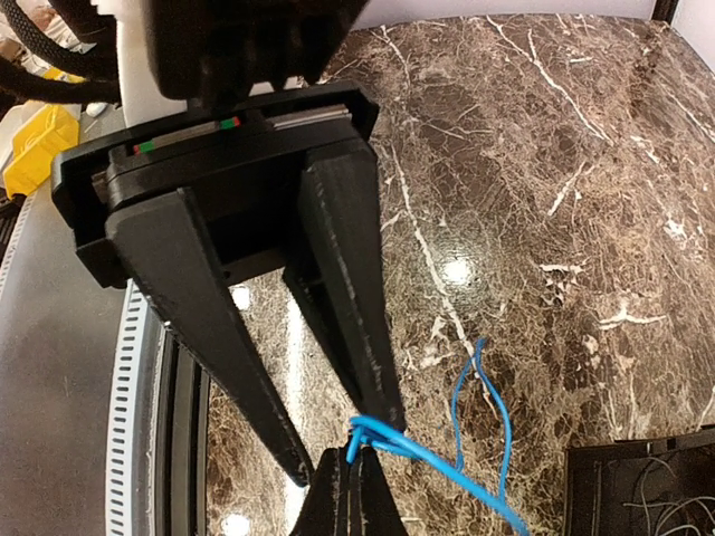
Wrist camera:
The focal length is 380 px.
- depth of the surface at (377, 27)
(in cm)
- About 49.7cm.
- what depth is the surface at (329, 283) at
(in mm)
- About 102mm.
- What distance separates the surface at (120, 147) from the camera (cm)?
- About 8.7cm.
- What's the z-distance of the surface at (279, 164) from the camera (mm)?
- About 100mm.
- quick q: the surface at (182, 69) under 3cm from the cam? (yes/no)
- No.
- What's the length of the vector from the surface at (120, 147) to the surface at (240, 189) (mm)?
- About 36mm.
